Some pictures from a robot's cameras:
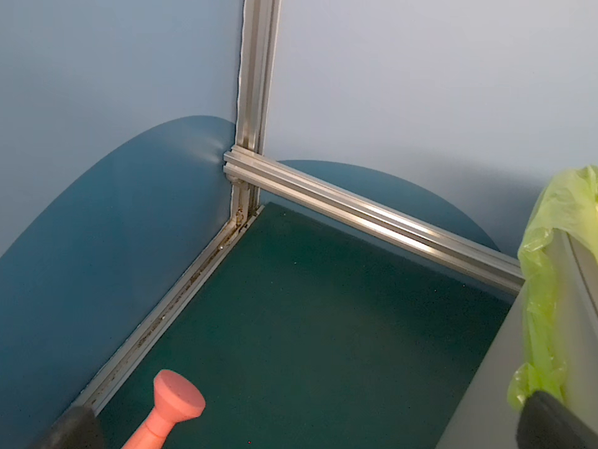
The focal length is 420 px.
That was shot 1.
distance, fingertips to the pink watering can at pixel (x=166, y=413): 237 mm
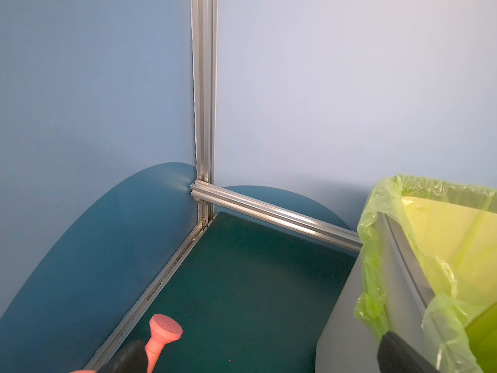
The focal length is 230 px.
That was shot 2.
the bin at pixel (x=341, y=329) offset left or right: right 104 mm
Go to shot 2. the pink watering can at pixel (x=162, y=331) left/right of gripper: left
